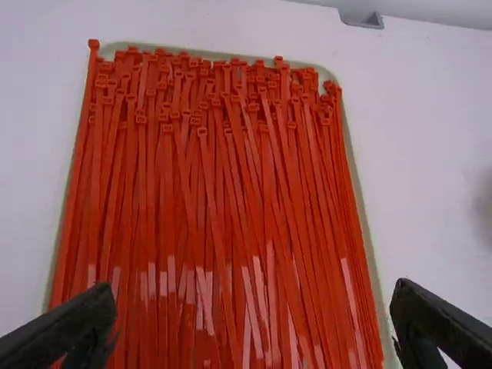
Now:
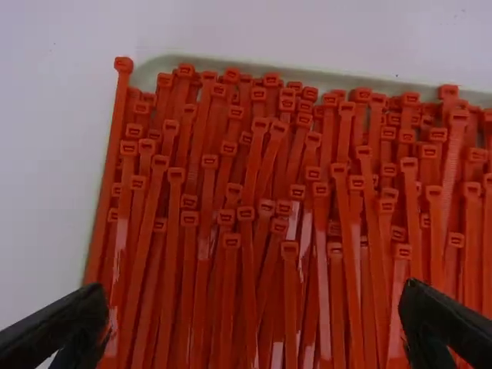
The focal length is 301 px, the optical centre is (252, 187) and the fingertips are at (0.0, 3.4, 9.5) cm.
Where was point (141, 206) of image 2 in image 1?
[109, 114]
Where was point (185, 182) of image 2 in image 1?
[137, 102]
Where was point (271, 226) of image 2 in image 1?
[190, 121]
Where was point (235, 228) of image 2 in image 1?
[169, 124]
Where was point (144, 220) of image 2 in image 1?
[112, 122]
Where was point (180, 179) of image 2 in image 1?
[134, 100]
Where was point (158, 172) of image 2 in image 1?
[119, 97]
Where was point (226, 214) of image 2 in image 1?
[163, 115]
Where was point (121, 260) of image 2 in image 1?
[98, 143]
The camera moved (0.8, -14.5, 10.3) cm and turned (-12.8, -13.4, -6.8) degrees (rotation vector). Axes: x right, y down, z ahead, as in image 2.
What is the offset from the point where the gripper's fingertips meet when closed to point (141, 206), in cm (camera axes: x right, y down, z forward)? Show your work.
In image 1: (109, 114)
Lens distortion: small
With the camera's turn undone = (109, 114) rotated by (12.8, 13.4, 6.8) degrees = (193, 33)
Disparity in y = 33 - 206 = -173 px
Pixels from centre = 33 - 187 = -154 px
Depth = (focal length × move down - pixels from centre × move ahead) / disparity = (301 × (-14.5) - (-154) × 10.3) / (-173) = (-4364.5 - (-1586.2)) / (-173) = -2778.3 / (-173) = 16.1 cm
Right of the camera = (x - centre x) × depth / focal length = (141 - 252) × 16.1 / 301 = -5.9 cm
Down from the camera = (y - centre y) × depth / focal length = (206 - 187) × 16.1 / 301 = 1.0 cm
Offset = (right, down, depth) - fingertips = (-5.9, 1.0, 16.1) - (0.0, 3.4, 9.5) = (-5.9, -2.4, 6.6) cm
If I closed now, would that point be between the fingertips? no
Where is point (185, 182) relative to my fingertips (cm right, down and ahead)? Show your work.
In image 1: (137, 102)
Lens distortion: small
With the camera's turn undone = (137, 102) rotated by (12.8, 13.4, 6.8) degrees = (220, 21)
Disparity in y = 21 - 182 = -161 px
Pixels from centre = 21 - 187 = -166 px
Depth = (focal length × move down - pixels from centre × move ahead) / disparity = (301 × (-14.5) - (-166) × 10.3) / (-161) = (-4364.5 - (-1709.8)) / (-161) = -2654.7 / (-161) = 16.5 cm
Right of the camera = (x - centre x) × depth / focal length = (185 - 252) × 16.5 / 301 = -3.7 cm
Down from the camera = (y - centre y) × depth / focal length = (182 - 187) × 16.5 / 301 = -0.3 cm
Offset = (right, down, depth) - fingertips = (-3.7, -0.3, 16.5) - (0.0, 3.4, 9.5) = (-3.7, -3.7, 7.0) cm
If I closed now, would that point be between the fingertips? no
